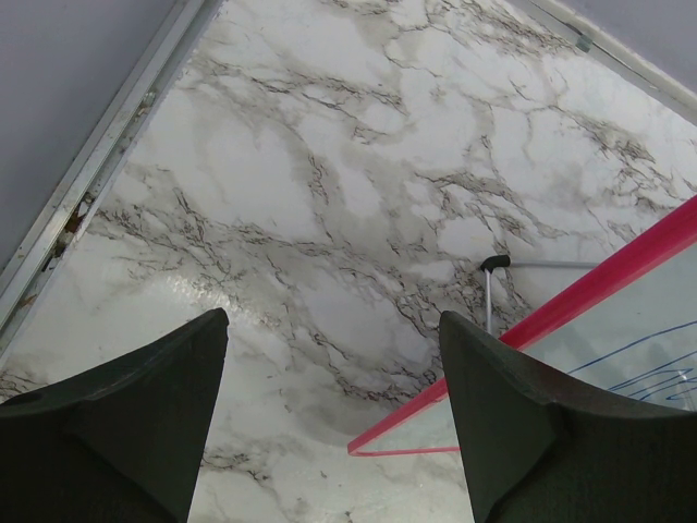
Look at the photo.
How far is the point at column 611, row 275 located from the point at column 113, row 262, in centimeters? approximately 28.9 centimeters
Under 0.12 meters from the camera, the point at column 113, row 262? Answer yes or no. no
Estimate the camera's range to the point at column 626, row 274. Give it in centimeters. approximately 9.8 centimeters
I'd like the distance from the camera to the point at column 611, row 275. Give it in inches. approximately 3.9 inches
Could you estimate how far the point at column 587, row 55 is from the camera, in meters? approximately 0.440 meters
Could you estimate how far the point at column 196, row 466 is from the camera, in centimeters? approximately 12.0 centimeters
